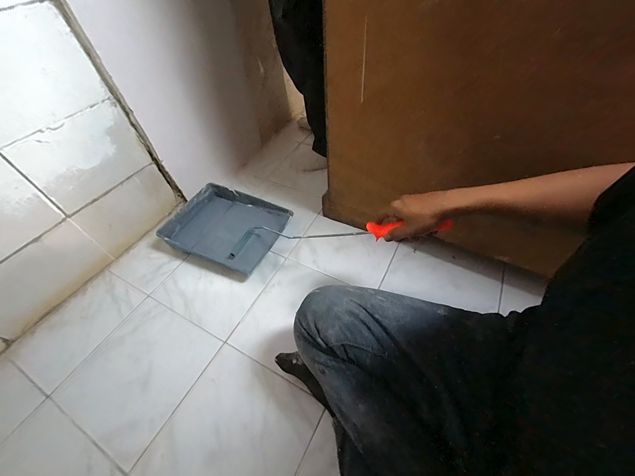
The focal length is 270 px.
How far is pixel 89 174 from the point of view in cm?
77.2

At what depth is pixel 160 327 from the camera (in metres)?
0.77

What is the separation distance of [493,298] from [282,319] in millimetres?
579

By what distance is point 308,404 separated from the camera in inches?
24.53

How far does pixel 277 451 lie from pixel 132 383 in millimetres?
402

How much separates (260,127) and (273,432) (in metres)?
1.18

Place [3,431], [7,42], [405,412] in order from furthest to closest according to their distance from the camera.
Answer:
[3,431] > [7,42] > [405,412]

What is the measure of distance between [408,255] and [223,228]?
62.5cm

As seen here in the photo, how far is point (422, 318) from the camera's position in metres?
0.49

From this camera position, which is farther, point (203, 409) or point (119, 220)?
point (119, 220)

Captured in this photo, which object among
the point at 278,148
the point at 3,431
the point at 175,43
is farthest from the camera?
the point at 278,148

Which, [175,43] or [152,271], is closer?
[152,271]

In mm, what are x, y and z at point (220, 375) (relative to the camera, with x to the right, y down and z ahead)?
(-234, 333, 664)

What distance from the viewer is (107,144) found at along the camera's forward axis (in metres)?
0.78

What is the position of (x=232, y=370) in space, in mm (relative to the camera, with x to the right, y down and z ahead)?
(-208, 325, 669)

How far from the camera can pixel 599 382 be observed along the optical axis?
356mm

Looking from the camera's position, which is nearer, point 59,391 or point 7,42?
point 7,42

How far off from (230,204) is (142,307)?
442 mm

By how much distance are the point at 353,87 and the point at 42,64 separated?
710mm

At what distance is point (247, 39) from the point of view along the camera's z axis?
1.18 meters

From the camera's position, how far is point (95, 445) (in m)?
0.59

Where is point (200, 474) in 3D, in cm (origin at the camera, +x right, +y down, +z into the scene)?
(-23.8, 47.9, 55.5)

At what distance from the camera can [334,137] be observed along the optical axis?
717 mm
